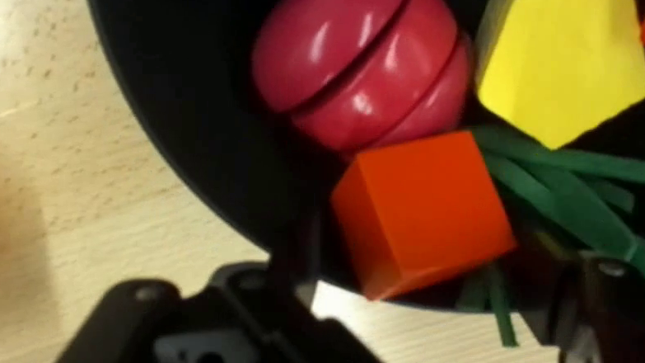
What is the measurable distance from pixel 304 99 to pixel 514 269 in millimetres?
69

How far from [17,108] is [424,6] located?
142 millimetres

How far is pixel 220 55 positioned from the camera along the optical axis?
0.168 meters

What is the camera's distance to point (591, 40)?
0.154 m

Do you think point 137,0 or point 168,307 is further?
point 137,0

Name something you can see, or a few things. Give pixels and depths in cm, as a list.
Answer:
- orange-red cube [437,204]: 14.5 cm
- green leaves [577,196]: 15.4 cm
- crimson fruit [364,53]: 15.1 cm

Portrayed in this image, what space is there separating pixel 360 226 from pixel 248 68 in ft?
0.193

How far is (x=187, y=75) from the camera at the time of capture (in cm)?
15.3

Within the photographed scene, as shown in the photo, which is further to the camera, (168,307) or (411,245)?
(411,245)

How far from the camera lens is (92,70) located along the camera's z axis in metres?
0.202

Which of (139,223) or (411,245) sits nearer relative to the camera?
(411,245)

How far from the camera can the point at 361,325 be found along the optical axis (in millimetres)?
233

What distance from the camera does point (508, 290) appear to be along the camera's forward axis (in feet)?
0.489

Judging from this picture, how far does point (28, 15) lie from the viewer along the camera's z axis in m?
0.196

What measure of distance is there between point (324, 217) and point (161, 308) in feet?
0.202

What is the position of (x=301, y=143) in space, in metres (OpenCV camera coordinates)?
(-0.006, -0.011, 0.174)

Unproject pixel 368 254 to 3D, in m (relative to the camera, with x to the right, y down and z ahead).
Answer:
(0.011, 0.018, 0.150)

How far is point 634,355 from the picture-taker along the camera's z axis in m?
0.090
